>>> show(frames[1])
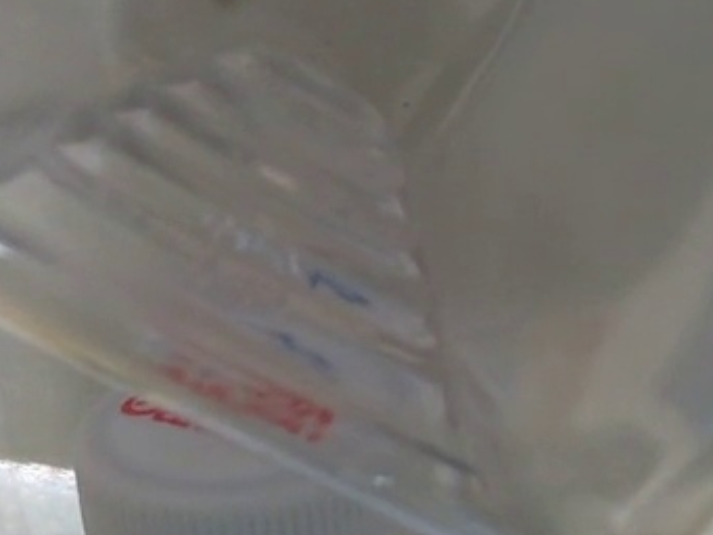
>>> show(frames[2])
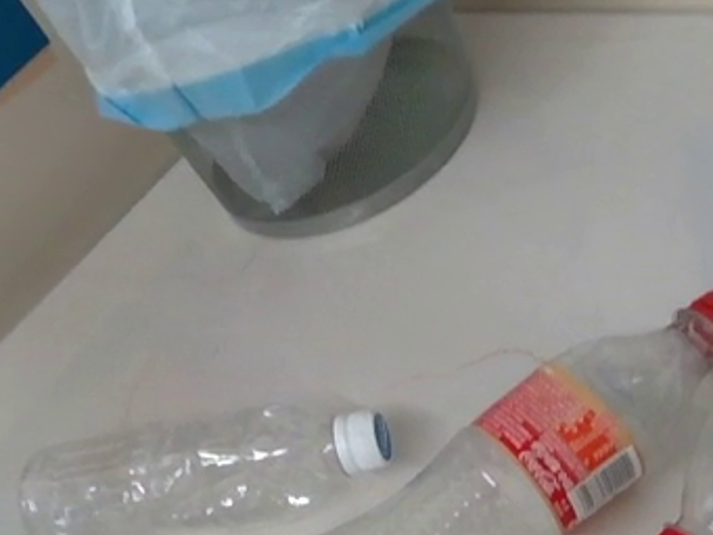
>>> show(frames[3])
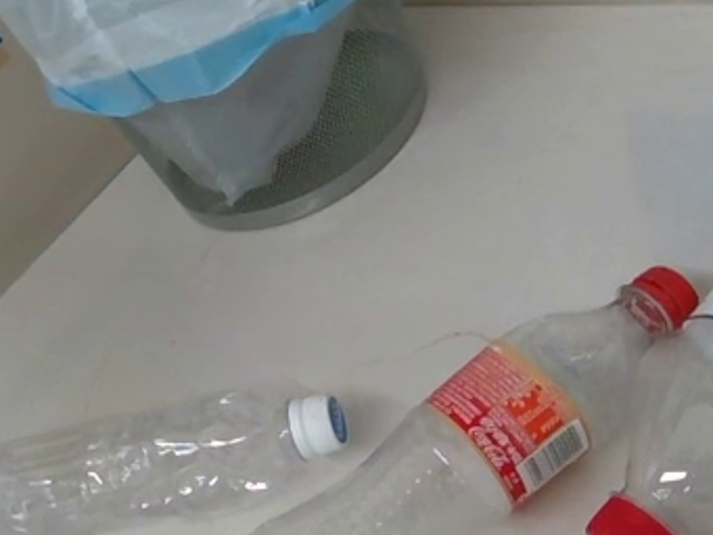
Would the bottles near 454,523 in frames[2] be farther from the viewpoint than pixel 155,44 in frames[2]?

no

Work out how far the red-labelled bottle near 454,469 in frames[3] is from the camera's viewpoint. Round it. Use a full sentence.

The red-labelled bottle near 454,469 in frames[3] has a depth from the camera of 13 inches.

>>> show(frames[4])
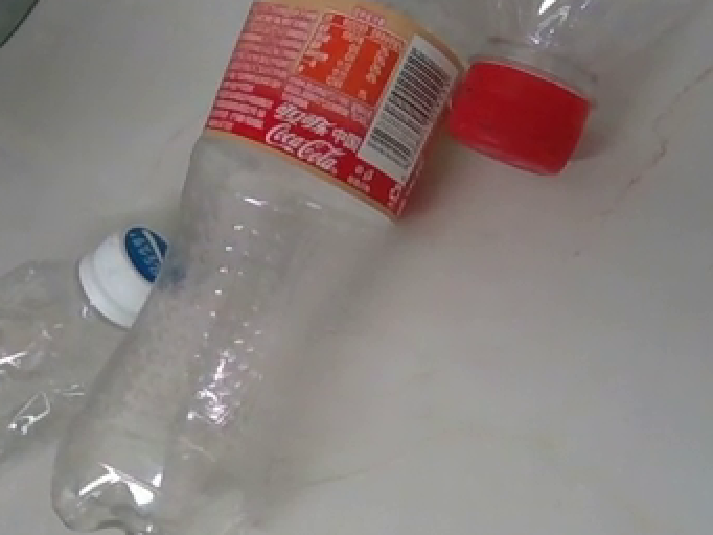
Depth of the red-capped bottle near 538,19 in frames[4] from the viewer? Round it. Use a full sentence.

The estimated depth of the red-capped bottle near 538,19 in frames[4] from the camera is 8 inches.

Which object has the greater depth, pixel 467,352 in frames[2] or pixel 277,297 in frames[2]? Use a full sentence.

Of pixel 467,352 in frames[2] and pixel 277,297 in frames[2], the one farther from the camera is pixel 277,297 in frames[2].

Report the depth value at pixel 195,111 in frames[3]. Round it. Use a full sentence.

In camera coordinates, pixel 195,111 in frames[3] has a depth of 20 inches.

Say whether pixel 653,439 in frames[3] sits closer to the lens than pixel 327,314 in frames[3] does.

yes

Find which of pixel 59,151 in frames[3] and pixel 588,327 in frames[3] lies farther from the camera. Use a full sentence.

Measured from the camera, the farther of pixel 59,151 in frames[3] and pixel 588,327 in frames[3] is pixel 59,151 in frames[3].

